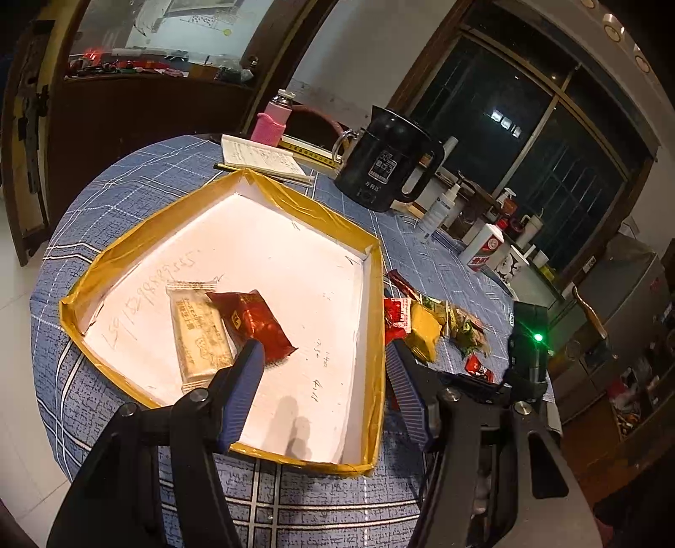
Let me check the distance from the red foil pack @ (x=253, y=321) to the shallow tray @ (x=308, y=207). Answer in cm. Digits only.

23.3

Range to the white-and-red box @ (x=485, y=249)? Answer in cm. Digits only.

63.0

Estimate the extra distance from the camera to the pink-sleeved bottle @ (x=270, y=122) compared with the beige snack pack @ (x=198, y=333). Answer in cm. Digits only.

41.2

